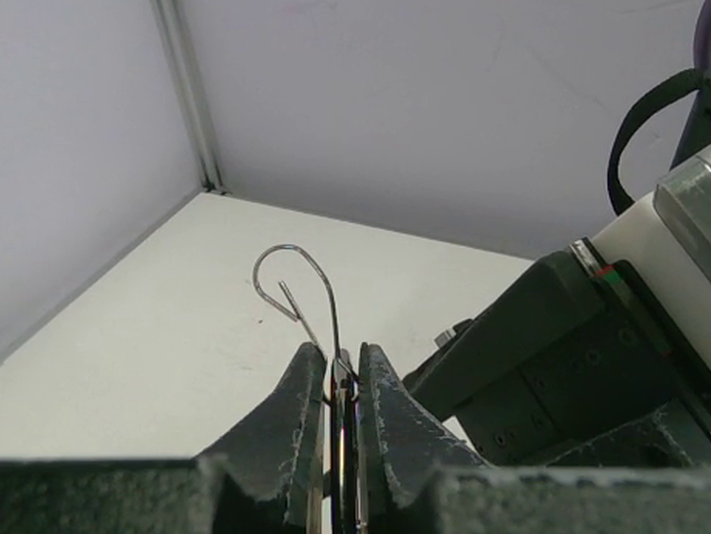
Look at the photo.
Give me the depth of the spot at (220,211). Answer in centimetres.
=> Around 92.8 centimetres.
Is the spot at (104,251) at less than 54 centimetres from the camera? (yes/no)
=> No.
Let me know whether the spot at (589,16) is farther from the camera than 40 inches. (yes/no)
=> No.
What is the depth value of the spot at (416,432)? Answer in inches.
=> Around 3.5 inches.
